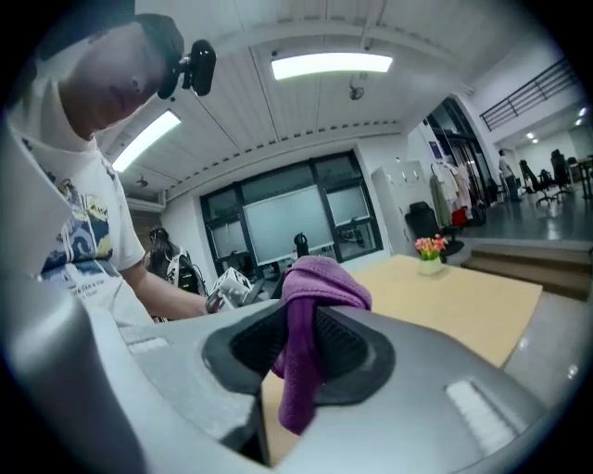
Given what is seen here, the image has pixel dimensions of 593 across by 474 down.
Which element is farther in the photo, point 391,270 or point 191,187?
point 191,187

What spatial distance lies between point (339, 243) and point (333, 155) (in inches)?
70.75

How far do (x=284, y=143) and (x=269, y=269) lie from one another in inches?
91.92

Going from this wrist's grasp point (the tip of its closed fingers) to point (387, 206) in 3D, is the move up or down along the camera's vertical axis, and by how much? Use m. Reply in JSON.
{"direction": "up", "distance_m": 0.510}

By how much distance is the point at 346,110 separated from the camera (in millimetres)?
1719

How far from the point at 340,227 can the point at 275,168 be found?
1706 millimetres

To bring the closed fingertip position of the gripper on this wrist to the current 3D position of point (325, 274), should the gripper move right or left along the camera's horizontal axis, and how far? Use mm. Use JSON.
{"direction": "right", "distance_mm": 25}

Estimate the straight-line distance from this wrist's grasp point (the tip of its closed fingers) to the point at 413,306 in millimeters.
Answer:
589

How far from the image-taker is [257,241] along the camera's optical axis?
8.614ft

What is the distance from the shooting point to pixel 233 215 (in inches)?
103.08

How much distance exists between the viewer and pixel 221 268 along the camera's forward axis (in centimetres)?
263.8

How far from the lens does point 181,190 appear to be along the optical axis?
2265 millimetres

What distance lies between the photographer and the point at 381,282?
0.705 meters

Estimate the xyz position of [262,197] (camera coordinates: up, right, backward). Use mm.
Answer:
(742, -763, -2666)

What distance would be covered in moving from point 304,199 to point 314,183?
1.248ft

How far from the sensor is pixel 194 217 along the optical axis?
2.343 m

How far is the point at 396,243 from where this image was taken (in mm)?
2046

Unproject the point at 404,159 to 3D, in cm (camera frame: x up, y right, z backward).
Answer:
(149.4, 202.5, -222.2)

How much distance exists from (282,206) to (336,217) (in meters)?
1.050

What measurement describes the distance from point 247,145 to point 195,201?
153.3 cm

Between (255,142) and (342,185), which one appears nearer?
(255,142)

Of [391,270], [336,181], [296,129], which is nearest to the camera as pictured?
[391,270]

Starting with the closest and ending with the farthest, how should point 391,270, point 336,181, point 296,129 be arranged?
1. point 391,270
2. point 296,129
3. point 336,181

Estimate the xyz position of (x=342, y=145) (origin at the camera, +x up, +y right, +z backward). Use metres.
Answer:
(1.696, 0.770, -2.354)

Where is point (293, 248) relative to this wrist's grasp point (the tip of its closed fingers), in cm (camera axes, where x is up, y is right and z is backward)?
(-19.3, -14.7, -250.4)

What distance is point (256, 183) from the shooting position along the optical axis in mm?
2670

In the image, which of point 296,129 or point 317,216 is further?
point 317,216
